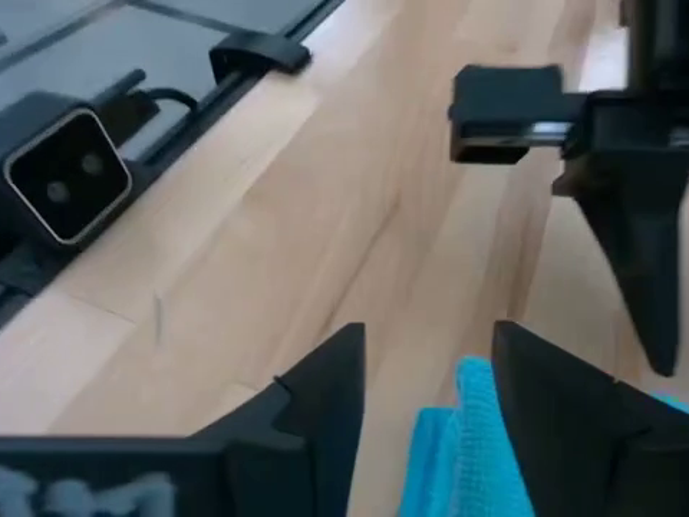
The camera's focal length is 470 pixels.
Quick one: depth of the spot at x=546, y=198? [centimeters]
22.6 cm
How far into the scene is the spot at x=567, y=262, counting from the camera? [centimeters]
20.2 cm
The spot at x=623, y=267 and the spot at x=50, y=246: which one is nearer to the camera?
the spot at x=623, y=267
